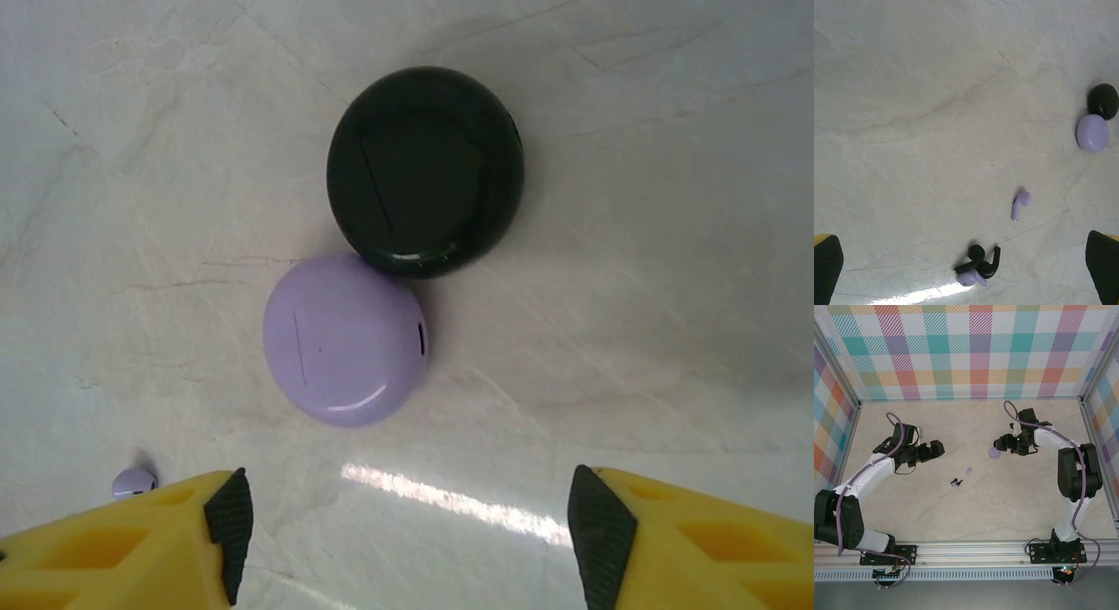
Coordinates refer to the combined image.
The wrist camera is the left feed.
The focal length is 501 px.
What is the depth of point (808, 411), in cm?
10.4
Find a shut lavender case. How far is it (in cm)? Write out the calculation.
Location: (345, 337)
Opposite edges: (270, 298), (416, 386)
Size in the image = √((416 − 270)² + (386 − 298)²) = 170 px
Actual size ≈ 4.7 cm
Depth = focal length × actual size ÷ size in the image = 501 × 4.7 ÷ 170 = 13.9 cm
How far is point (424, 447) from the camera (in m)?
0.148
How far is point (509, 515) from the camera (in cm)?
13.9
